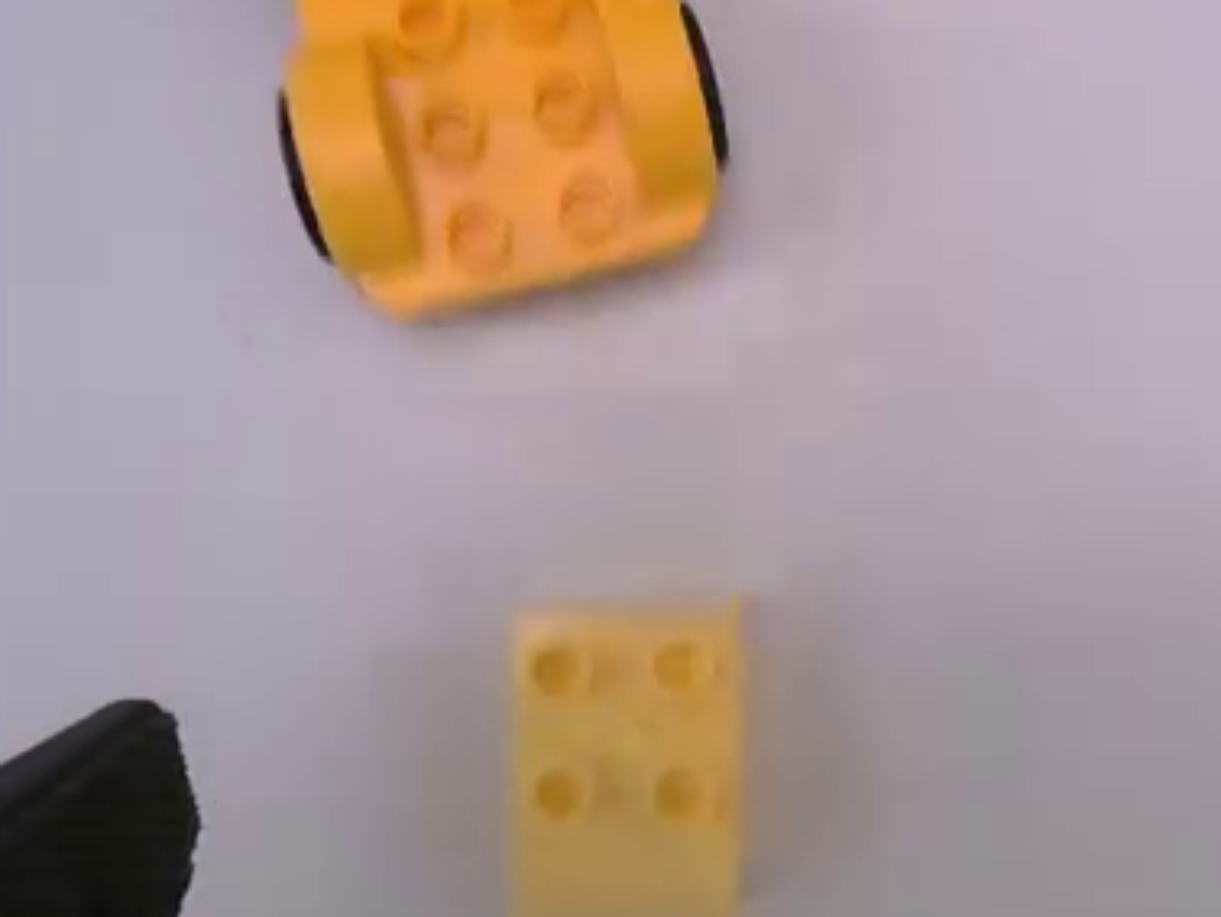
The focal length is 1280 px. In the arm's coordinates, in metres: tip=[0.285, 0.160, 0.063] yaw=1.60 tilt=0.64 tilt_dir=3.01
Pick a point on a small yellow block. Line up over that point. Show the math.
Small yellow block: pixel (626, 776)
Going straight down, the gripper lands at: (731, 664)
Error right in the picture ≈ -0.013 m
Error up in the picture ≈ -0.015 m
Picture right, in the arm's axes = (cos(yaw), sin(yaw)) = (cos(1.60), sin(1.60)) = (-0.029, 1.000)
Picture up, in the arm's axes = (-sin(yaw), cos(yaw)) = (-1.000, -0.029)
Move = error right × picture right + error up × picture up = -0.013 × (-0.029, 1.000) + (-0.015) × (-1.000, -0.029) = (0.015, -0.013) m
Target = tip + move = (0.285, 0.160) + (0.015, -0.013) = (0.300, 0.147) m
Distance to move = √(0.015² + (-0.013)²) = 0.01985 m
Lined up to begin with (within 0.02 m)? 0.01985 < 0.02, so yes
